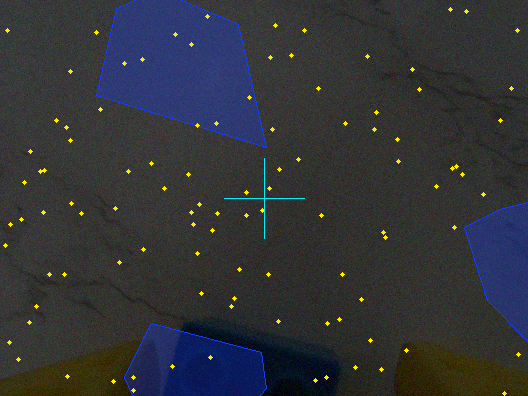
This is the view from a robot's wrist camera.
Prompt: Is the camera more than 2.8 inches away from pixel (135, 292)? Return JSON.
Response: {"result": true}

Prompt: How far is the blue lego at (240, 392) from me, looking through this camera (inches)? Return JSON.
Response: {"result_in": 3}

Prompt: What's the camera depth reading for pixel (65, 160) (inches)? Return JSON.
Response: {"result_in": 5}

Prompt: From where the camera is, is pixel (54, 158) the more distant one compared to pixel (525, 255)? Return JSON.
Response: {"result": true}

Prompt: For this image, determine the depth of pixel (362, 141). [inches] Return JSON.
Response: {"result_in": 4}

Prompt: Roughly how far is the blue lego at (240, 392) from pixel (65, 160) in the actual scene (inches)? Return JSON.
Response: {"result_in": 3}

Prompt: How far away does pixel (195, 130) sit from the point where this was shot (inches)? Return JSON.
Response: {"result_in": 4}

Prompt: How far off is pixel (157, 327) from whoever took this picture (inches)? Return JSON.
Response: {"result_in": 4}

